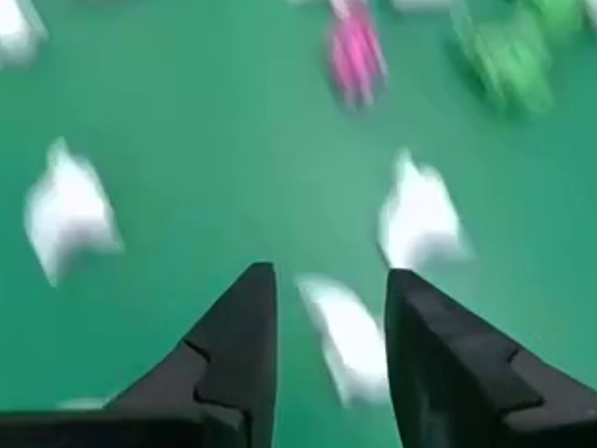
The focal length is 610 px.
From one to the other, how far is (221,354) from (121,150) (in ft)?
0.53

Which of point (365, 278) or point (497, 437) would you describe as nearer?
point (497, 437)

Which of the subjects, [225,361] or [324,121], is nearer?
[225,361]

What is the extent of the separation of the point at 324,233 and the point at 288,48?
0.07 metres

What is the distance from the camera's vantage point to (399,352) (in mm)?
98

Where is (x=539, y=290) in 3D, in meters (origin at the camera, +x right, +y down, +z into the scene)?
(0.079, 0.022, 0.208)

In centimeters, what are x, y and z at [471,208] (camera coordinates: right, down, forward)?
(5.9, -0.5, 21.5)

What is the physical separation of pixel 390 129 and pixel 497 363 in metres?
0.16

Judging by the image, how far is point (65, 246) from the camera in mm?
206

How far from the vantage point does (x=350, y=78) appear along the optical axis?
0.23 meters

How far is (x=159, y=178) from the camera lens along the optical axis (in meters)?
0.22

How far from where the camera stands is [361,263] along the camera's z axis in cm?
20.9

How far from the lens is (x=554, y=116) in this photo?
22.7 cm

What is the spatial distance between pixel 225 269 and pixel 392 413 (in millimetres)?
70

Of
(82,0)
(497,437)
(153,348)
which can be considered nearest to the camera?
(497,437)

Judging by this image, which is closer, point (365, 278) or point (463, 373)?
point (463, 373)

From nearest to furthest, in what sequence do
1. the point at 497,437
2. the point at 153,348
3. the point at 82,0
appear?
the point at 497,437
the point at 153,348
the point at 82,0

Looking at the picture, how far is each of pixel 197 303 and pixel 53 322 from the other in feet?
0.16

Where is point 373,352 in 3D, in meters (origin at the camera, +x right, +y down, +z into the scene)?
(0.023, 0.040, 0.199)

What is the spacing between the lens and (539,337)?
8.00 inches

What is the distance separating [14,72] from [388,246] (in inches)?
6.02

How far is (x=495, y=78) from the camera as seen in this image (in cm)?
22.8

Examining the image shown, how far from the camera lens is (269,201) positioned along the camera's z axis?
215mm
